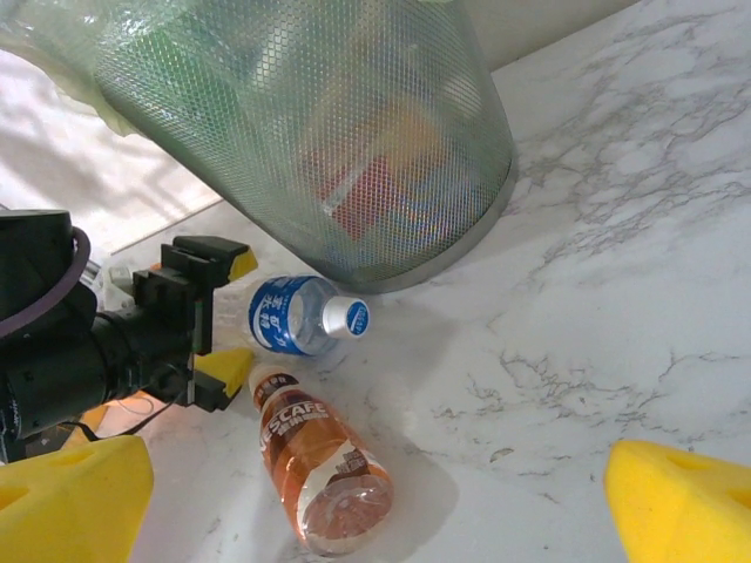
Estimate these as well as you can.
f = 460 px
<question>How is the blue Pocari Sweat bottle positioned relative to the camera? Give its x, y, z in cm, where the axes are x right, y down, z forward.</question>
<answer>(-5.6, 2.3, 34.0)</answer>
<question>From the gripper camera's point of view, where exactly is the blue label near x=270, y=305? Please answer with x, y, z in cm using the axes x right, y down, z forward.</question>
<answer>(-7.9, 1.5, 35.0)</answer>
